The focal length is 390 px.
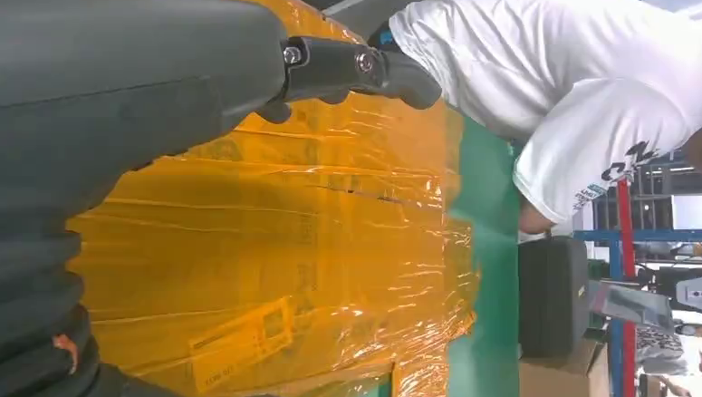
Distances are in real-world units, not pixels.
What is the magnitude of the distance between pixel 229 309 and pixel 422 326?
266 mm

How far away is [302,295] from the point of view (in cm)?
28.9

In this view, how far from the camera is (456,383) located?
0.517 meters

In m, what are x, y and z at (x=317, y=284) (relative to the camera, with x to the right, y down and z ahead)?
(-0.026, 0.067, 0.301)

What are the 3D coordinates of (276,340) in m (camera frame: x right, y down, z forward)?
(-0.052, 0.099, 0.267)

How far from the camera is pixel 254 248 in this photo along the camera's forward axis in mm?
256

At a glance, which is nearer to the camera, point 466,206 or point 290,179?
point 290,179

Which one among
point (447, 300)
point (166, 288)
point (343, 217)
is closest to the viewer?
point (166, 288)

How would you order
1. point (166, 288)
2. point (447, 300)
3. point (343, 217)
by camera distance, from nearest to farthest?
point (166, 288), point (343, 217), point (447, 300)

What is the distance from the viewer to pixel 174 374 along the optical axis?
21.0 cm

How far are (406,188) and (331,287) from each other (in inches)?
6.15

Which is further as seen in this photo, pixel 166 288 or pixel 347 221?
pixel 347 221

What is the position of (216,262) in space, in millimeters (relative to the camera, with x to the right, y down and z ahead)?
(-81, 39, 233)

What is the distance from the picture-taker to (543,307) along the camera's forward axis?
0.730m

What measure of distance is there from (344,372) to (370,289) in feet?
0.247

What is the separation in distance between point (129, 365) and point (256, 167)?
0.135 m

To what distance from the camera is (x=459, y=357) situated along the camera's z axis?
530 mm

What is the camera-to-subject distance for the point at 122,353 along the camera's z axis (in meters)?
0.191

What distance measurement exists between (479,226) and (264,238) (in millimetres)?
446

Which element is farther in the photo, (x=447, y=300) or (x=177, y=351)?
(x=447, y=300)

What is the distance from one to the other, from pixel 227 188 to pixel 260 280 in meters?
0.065

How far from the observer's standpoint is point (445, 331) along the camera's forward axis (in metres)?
0.485

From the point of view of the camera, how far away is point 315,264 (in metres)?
0.301
